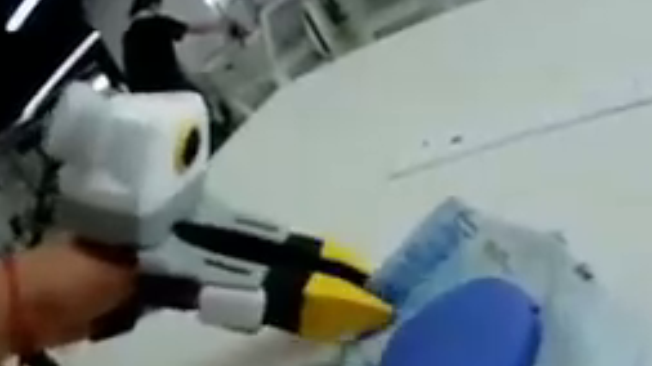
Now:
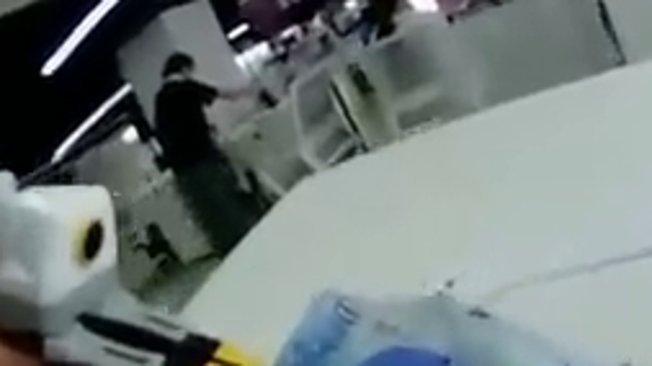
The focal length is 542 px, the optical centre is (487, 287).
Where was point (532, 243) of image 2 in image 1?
[536, 105]
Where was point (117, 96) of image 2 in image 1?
[84, 46]
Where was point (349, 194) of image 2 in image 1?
[328, 95]
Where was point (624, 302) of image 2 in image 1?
[647, 147]
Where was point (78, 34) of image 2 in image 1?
out of view
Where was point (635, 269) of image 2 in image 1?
out of view
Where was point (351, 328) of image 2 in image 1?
moved
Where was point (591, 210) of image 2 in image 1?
[597, 73]
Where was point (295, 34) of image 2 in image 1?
out of view
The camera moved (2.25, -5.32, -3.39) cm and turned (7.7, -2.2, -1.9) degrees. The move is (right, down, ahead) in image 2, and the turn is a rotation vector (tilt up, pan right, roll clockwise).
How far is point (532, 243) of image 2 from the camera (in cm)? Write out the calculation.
Match in image 1: (536, 105)
Lens distortion: too large to triangulate
Depth by eye ≈ 49.0 cm
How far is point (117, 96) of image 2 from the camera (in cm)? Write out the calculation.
Match in image 1: (84, 46)
Lens distortion: too large to triangulate
Depth by eye ≈ 471.4 cm
